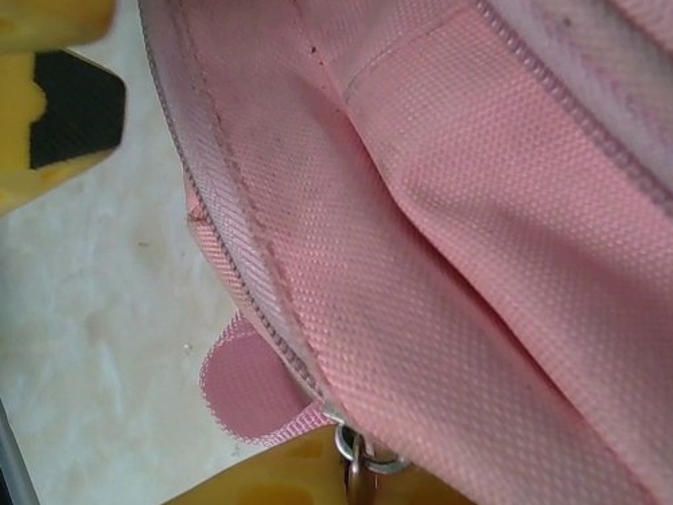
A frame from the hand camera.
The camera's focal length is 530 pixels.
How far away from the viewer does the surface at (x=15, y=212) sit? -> 9.8 inches
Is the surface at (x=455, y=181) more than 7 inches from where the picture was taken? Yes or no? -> no
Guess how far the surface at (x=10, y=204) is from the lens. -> 4.1 inches
